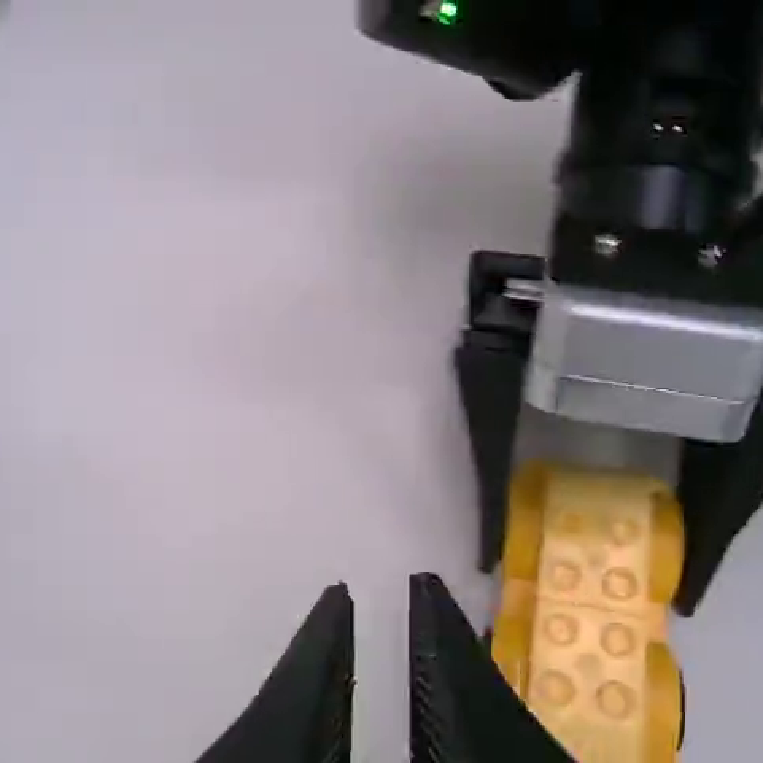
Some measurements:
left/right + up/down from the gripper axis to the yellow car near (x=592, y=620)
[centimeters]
6.1 cm right, 6.8 cm down
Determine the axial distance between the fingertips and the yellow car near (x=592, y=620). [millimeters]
around 62 mm
